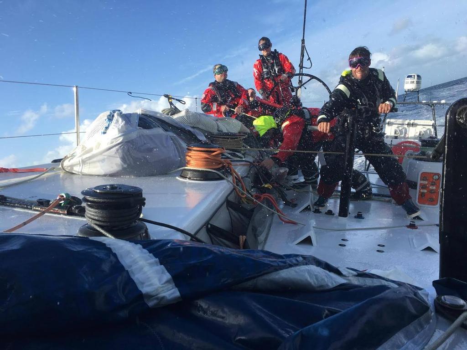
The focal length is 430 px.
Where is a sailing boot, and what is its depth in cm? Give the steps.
Pixel: (360, 187)
Edge pixels: (356, 170), (364, 200)
Apparent size = sqrt((364 - 356)^2 + (200 - 170)^2) = 31 px
True size ≈ 34.1 cm
Depth = focal length * true size / apparent size = 430 * 34.1 / 31 = 473.0 cm
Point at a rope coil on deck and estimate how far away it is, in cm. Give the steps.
Pixel: (212, 162)
Edge pixels: (188, 147), (246, 188)
Apparent size = sqrt((246 - 188)^2 + (188 - 147)^2) = 71 px
True size ≈ 55.7 cm
Depth = focal length * true size / apparent size = 430 * 55.7 / 71 = 337.3 cm
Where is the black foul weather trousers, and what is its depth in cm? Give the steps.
Pixel: (365, 146)
Edge pixels: (324, 156), (400, 164)
Apparent size = sqrt((400 - 324)^2 + (164 - 156)^2) = 76 px
True size ≈ 74.5 cm
Depth = focal length * true size / apparent size = 430 * 74.5 / 76 = 421.5 cm
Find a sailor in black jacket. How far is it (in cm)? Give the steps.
Pixel: (368, 129)
Edge pixels: (354, 49), (408, 216)
Apparent size = sqrt((408 - 354)^2 + (216 - 49)^2) = 176 px
True size ≈ 171.6 cm
Depth = focal length * true size / apparent size = 430 * 171.6 / 176 = 419.2 cm
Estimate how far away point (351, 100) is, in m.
4.219
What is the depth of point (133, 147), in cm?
333.4
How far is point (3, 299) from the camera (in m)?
1.564
